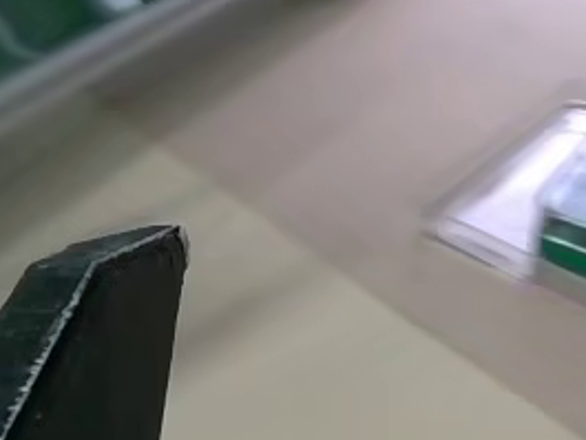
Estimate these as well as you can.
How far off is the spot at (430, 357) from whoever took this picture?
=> Approximately 13.2 in.
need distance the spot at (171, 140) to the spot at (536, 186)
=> Approximately 7.7 in.
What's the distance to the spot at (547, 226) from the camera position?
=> Approximately 15.3 in.
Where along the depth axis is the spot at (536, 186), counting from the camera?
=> Approximately 16.7 in.
